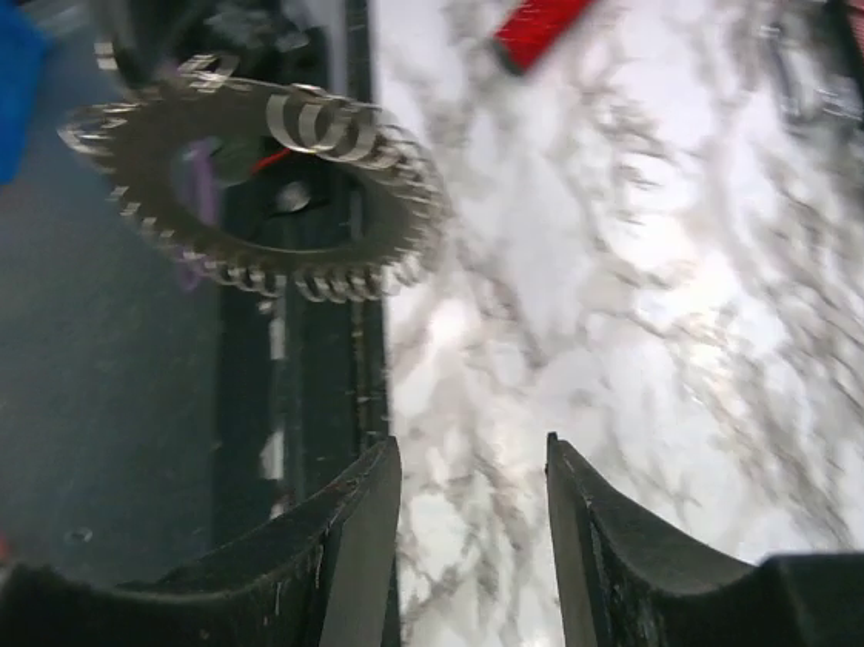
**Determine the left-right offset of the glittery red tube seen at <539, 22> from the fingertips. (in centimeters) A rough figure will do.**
4 cm right.

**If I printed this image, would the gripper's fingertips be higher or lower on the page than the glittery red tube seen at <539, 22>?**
Lower.

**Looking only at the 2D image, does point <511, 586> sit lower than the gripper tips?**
Yes.

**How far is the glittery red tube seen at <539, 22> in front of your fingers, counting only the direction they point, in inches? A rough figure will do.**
17 in.

